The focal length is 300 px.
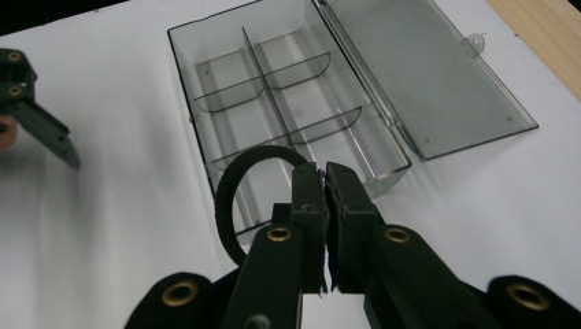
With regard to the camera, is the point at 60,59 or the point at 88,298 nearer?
the point at 88,298

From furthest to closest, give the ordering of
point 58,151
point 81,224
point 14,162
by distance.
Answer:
point 14,162
point 81,224
point 58,151

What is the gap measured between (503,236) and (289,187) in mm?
156

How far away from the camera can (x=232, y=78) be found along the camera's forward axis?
0.915ft

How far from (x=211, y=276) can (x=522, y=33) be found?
0.349 meters

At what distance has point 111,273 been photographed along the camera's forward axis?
8.66 inches

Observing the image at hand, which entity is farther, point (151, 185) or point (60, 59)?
point (60, 59)

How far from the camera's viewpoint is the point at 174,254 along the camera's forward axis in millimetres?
222

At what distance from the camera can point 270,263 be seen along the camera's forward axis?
0.061 meters

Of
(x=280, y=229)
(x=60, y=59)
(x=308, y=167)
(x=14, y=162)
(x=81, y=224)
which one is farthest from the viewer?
(x=60, y=59)

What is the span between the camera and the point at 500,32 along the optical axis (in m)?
0.280

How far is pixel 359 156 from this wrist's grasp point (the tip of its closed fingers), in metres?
0.135

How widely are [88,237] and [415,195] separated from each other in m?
0.256

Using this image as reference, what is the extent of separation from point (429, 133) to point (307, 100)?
4.15 inches

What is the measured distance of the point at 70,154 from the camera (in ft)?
0.572

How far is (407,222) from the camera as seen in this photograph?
0.712ft

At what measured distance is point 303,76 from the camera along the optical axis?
265mm

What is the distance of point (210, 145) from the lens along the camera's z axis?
0.255 m

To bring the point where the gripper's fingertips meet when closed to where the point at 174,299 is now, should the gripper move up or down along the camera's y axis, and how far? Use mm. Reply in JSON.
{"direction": "down", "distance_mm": 19}

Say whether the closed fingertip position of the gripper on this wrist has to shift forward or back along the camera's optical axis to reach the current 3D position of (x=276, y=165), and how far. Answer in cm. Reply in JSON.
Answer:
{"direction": "forward", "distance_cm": 13.1}

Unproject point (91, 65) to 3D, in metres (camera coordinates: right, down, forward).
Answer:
(-0.204, -0.102, 0.304)

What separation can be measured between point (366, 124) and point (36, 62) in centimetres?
34.6

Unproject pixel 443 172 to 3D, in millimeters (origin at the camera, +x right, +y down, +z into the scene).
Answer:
(119, 6, 230)

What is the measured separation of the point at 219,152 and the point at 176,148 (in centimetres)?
4.0

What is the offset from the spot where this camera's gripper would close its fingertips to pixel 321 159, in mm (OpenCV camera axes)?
(16, -10, 128)

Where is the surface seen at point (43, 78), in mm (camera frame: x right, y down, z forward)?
(-253, -87, 302)

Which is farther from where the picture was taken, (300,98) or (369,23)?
(369,23)
